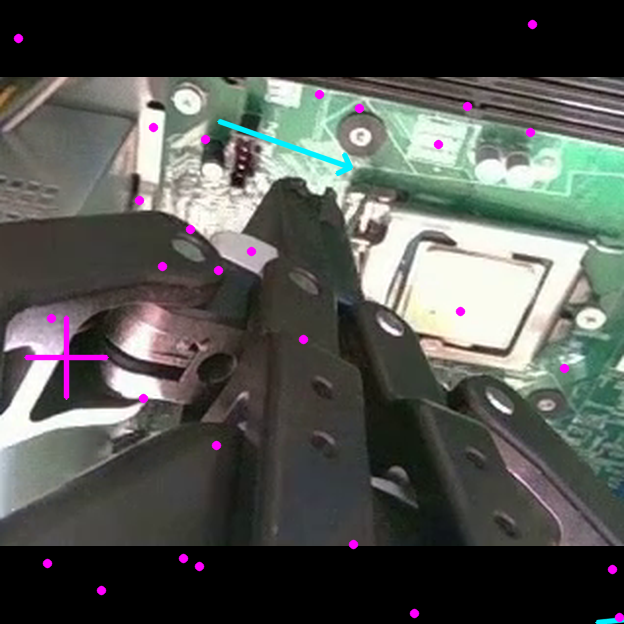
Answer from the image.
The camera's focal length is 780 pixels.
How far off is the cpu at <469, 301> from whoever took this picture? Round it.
about 0.22 m

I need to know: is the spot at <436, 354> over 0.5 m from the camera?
no

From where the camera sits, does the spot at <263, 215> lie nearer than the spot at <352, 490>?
no

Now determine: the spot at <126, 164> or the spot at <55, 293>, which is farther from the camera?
the spot at <126, 164>

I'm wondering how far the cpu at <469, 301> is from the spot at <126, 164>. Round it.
about 0.10 m

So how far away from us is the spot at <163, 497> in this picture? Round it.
about 0.08 m

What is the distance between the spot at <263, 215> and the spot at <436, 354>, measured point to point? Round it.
about 0.09 m

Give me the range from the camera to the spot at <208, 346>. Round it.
about 0.11 m

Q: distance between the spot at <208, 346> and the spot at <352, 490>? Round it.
about 0.04 m

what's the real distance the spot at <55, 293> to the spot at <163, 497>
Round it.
about 0.03 m

